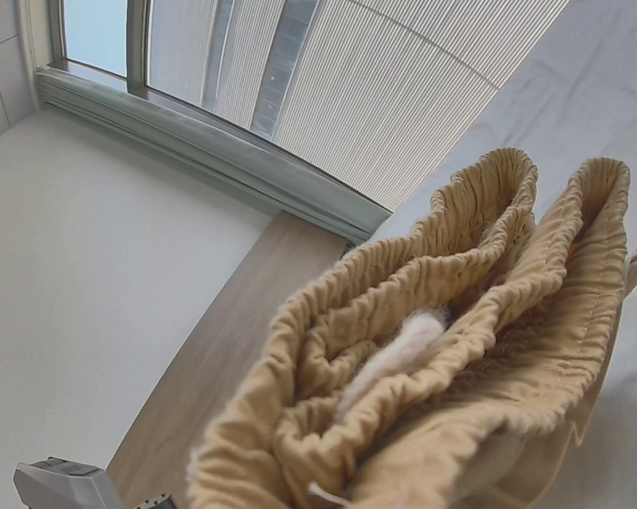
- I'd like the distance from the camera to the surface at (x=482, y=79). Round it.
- 84 cm
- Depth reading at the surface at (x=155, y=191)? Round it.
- 135 cm
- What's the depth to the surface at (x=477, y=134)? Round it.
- 74 cm
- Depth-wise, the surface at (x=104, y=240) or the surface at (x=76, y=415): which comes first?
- The surface at (x=76, y=415)
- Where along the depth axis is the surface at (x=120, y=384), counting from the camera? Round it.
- 80 cm
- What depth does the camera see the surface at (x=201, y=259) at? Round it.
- 123 cm
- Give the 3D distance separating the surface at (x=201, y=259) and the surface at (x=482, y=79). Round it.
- 134 cm
